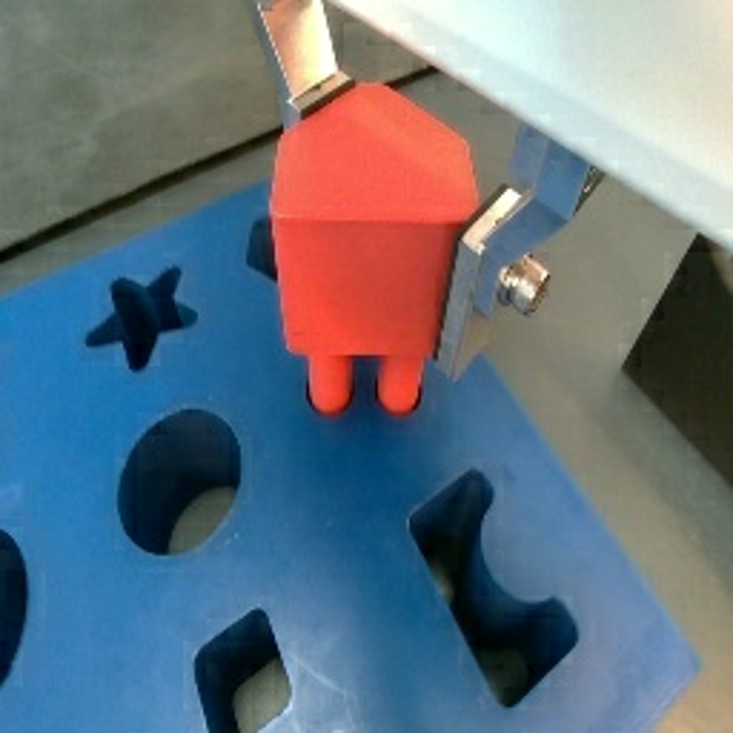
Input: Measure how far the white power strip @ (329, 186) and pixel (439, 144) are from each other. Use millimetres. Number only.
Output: white power strip not found
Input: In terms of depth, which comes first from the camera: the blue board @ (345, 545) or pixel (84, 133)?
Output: blue board @ (345, 545)
